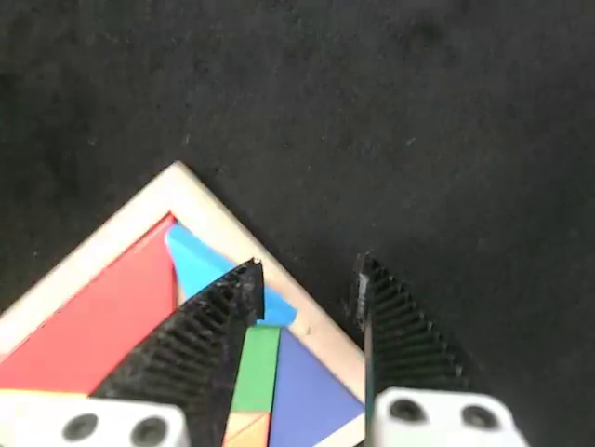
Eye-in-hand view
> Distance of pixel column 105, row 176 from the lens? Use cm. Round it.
About 14 cm.
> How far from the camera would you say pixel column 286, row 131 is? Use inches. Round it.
About 5 in.
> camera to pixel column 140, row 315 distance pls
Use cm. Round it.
About 15 cm.
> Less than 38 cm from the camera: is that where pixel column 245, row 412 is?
Yes.
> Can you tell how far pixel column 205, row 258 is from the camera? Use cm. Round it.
About 14 cm.
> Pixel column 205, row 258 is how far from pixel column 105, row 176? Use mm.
About 42 mm.
